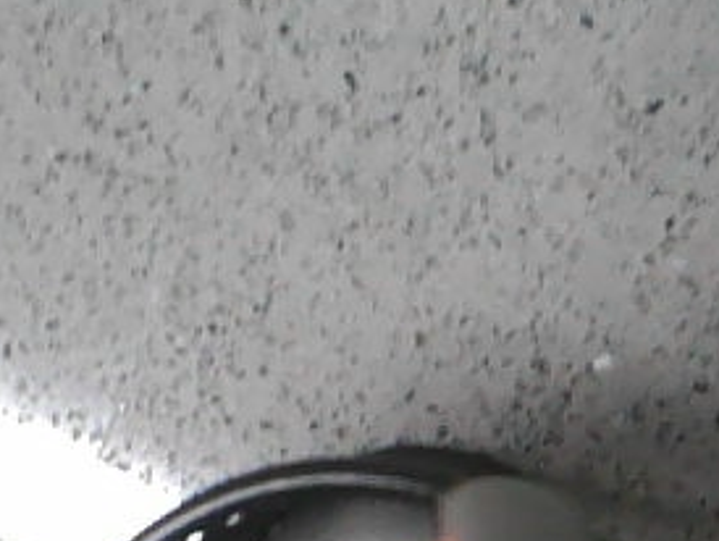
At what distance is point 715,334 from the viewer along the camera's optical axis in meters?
0.250

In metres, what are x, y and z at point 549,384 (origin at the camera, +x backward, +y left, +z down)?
(-0.254, -0.038, 0.023)

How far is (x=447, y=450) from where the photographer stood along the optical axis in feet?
0.821

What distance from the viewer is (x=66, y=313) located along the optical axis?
0.884ft

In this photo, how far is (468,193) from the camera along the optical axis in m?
0.260

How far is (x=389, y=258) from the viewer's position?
0.856 ft

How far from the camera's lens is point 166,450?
10.36 inches

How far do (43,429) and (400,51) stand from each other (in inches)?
4.19

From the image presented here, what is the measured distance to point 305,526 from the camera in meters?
0.189

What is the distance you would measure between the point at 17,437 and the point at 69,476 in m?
0.014

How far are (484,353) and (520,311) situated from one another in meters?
0.011

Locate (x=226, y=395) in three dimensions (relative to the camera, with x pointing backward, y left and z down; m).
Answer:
(-0.263, 0.027, 0.025)

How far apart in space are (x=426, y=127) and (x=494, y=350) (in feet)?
0.157

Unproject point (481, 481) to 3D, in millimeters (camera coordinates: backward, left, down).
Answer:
(-93, -9, 15)

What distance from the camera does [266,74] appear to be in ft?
0.881

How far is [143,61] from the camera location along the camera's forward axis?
0.273m

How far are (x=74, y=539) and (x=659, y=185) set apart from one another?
13.8 centimetres
